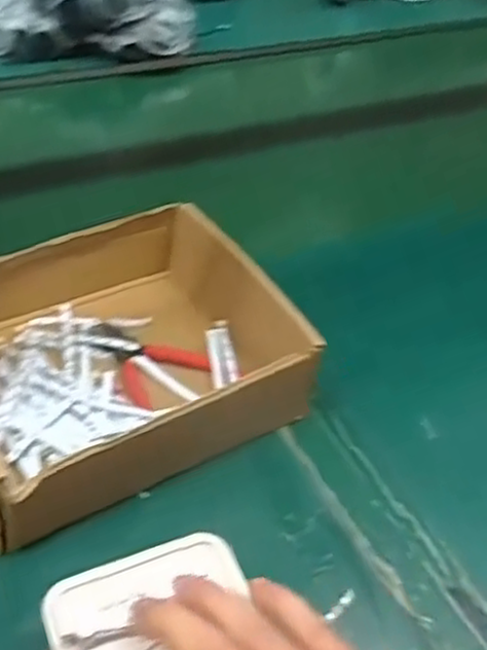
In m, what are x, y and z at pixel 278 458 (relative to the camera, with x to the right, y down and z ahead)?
(0.023, 0.086, 0.487)

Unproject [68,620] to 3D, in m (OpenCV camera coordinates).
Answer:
(-0.083, 0.139, 0.352)

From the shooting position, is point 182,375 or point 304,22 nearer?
point 182,375

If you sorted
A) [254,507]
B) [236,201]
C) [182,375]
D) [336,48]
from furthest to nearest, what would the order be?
[336,48], [236,201], [182,375], [254,507]

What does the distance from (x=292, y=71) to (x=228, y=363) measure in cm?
73.9

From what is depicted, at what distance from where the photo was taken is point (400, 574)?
1.441ft

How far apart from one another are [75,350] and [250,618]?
9.82 inches

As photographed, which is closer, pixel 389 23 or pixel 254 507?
pixel 254 507

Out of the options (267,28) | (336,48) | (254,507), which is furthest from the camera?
(267,28)

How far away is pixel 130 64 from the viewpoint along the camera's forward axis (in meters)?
0.88

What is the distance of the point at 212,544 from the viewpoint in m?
0.38

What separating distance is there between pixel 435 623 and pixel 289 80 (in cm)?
89.0

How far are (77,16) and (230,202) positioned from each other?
284 mm

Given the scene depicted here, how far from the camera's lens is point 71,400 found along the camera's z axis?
484 mm

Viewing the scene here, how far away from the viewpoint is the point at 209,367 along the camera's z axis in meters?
0.52

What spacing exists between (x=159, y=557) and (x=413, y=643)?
0.483 feet

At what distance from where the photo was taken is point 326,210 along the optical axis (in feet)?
3.00

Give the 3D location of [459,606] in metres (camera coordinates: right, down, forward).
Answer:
(0.120, 0.157, 0.431)

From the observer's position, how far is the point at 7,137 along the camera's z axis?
813 mm

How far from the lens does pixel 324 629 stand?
1.065 ft

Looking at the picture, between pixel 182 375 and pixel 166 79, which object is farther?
pixel 166 79

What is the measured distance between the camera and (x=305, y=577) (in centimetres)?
43.4

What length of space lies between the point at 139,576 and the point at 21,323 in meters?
0.23
